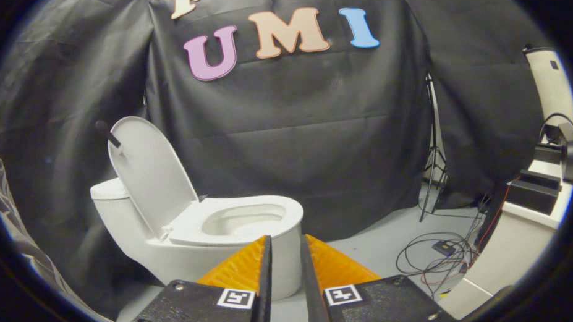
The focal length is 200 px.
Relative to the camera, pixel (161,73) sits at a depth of 31.2 inches.
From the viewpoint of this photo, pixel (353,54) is 29.3 inches away.
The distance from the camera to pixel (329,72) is 30.3 inches.
